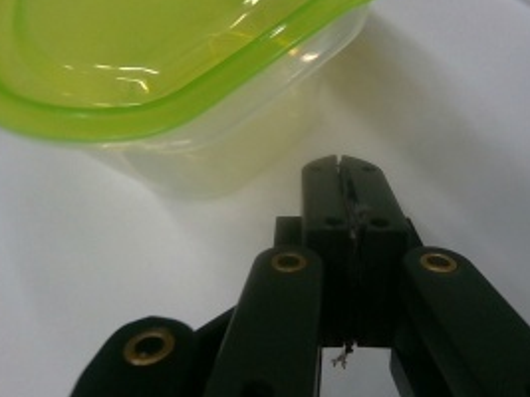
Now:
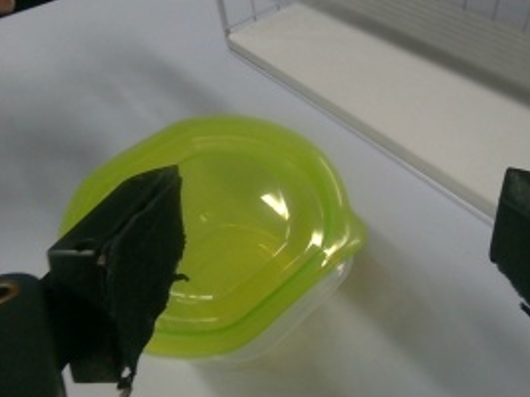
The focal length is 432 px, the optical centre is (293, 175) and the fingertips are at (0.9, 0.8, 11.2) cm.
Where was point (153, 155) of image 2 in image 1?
out of view
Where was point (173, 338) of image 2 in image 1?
[68, 116]
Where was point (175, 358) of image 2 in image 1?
[73, 144]
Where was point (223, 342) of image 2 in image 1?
[153, 120]
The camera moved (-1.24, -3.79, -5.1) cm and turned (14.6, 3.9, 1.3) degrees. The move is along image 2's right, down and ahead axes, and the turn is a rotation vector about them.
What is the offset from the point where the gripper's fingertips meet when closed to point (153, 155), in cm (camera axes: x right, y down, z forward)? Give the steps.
In image 1: out of view, so can't triangulate
Depth ≈ 18.3 cm
Right of the camera = (x − centre x) × depth ÷ focal length = (153 − 293) × 18.3 ÷ 432 = -5.9 cm
Down from the camera = (y − centre y) × depth ÷ focal length = (155 − 175) × 18.3 ÷ 432 = -0.8 cm
From the fingertips = (right, down, depth) − fingertips = (-5.9, -0.8, 18.3) − (0.9, 0.8, 11.2) = (-6.8, -1.6, 7.1) cm
Between the fingers? no
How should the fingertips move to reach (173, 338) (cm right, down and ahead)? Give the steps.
In image 1: (68, 116)
Lens distortion: small
Without the rotation = (68, 116) rotated by (-14.6, -3.9, -1.3) degrees = (29, 232)
Disparity in x = 29 − 173 = -144 px
Pixels from centre = 29 − 293 = -264 px
Depth = (focal length × move right − pixels from centre × move ahead) ÷ disparity = (432 × (-1.24) − (-264) × (-5.1)) ÷ (-144) = (-535.68 − 1346.4) ÷ (-144) = -1882.08 ÷ (-144) = 13.1 cm
Right of the camera = (x − centre x) × depth ÷ focal length = (173 − 293) × 13.1 ÷ 432 = -3.6 cm
Down from the camera = (y − centre y) × depth ÷ focal length = (338 − 175) × 13.1 ÷ 432 = 4.9 cm
From the fingertips = (right, down, depth) − fingertips = (-3.6, 4.9, 13.1) − (0.9, 0.8, 11.2) = (-4.5, 4.1, 1.9) cm
Between the fingers? no
